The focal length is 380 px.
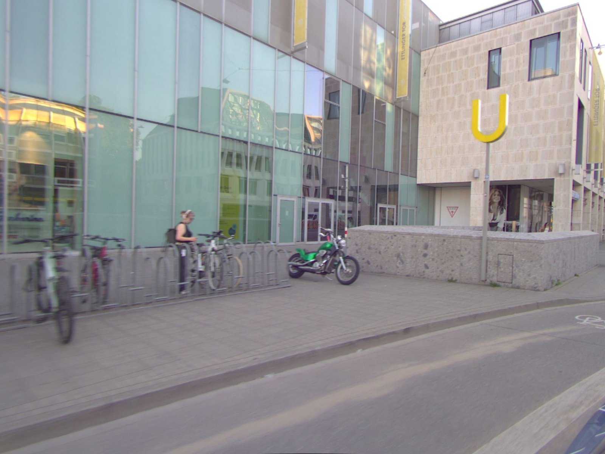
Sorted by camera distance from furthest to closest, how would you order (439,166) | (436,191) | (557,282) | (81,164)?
1. (436,191)
2. (439,166)
3. (81,164)
4. (557,282)

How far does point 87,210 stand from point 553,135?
2475 centimetres

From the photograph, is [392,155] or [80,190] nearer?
[80,190]

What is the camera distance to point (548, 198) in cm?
3201

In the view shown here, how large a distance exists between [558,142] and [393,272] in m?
18.4

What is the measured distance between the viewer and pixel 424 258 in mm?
9851

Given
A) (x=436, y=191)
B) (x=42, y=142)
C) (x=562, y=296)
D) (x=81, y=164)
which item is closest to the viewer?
(x=562, y=296)

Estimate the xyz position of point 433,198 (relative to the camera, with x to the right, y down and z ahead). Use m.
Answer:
(10.77, -2.24, 30.63)

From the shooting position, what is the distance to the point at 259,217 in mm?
26147

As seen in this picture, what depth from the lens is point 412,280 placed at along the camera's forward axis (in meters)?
9.22

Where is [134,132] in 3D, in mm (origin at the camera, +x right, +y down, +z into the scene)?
(-5871, -3185, 13184)

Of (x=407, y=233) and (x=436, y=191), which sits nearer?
(x=407, y=233)

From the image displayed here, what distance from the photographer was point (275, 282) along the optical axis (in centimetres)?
858

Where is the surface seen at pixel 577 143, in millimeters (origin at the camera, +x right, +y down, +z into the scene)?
(16601, -4829, 22226)

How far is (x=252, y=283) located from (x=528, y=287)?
610cm

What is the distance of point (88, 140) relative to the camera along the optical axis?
12.2 m

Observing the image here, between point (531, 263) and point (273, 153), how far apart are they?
40.5ft

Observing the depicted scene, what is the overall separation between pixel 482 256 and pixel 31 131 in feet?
171

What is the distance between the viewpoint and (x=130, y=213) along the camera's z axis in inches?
521

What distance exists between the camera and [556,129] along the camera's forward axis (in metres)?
22.2

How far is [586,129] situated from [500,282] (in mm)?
22707

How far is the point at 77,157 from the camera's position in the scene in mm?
12188

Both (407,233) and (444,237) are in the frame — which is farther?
(407,233)
